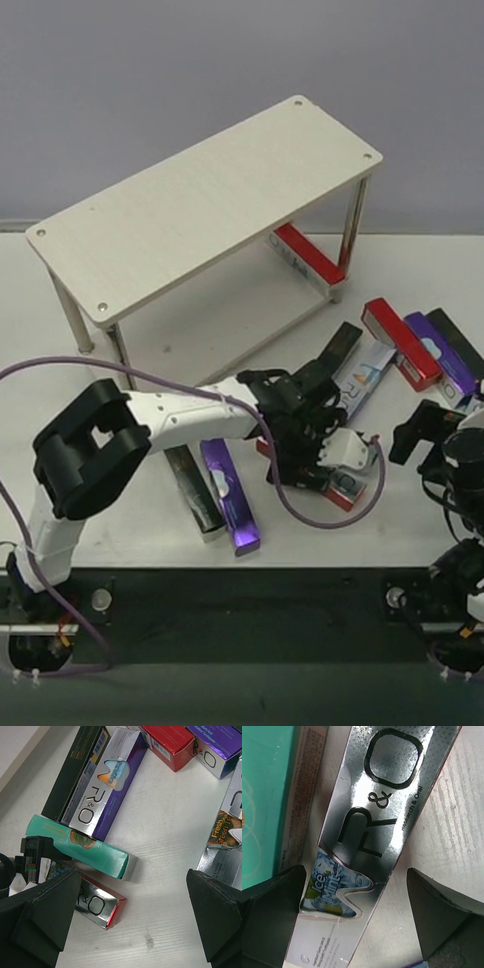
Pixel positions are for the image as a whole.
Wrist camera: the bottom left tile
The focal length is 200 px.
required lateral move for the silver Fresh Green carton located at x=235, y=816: Right.
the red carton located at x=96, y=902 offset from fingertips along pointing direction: 4 cm.
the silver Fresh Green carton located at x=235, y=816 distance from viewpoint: 25 cm.
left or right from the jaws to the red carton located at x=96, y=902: Left.
